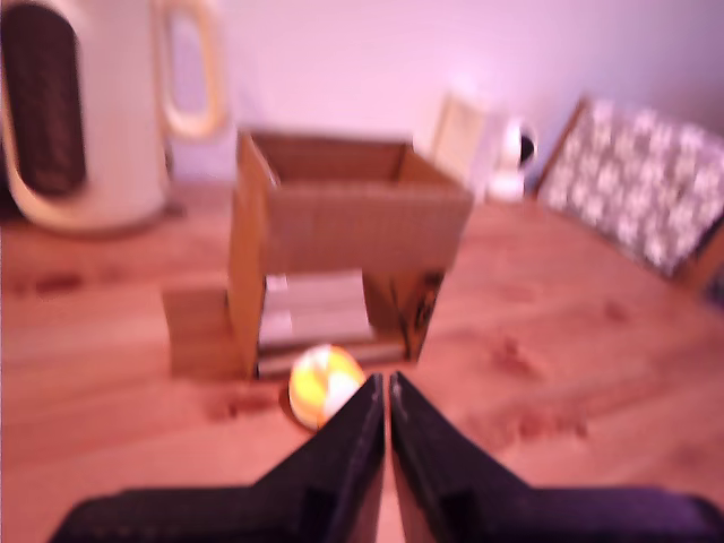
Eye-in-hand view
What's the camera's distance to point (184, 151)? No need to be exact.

Roughly 67 cm.

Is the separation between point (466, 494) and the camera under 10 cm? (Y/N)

Y

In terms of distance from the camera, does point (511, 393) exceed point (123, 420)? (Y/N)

Y

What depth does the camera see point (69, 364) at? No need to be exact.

It's roughly 39 cm from the lens.

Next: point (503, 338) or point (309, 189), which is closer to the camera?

Point (309, 189) is closer.

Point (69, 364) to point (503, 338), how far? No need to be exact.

39 cm or so.

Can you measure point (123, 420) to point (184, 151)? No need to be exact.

About 42 cm, straight-line.

